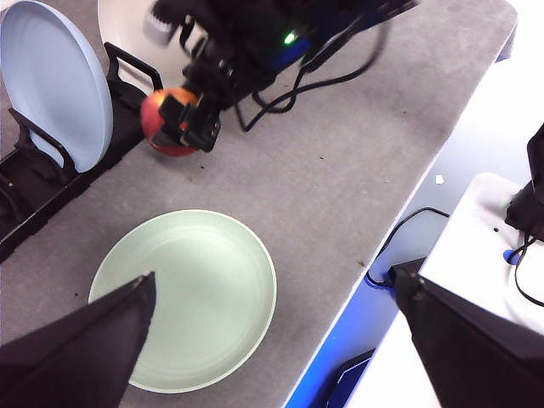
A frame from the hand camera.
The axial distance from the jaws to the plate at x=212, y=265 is 29.1 cm.
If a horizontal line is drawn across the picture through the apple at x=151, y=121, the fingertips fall below it.
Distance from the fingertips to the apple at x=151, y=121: 30.8 cm.
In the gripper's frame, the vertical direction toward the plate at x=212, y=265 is down.
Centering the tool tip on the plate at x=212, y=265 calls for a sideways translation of 7.8 cm to the left.
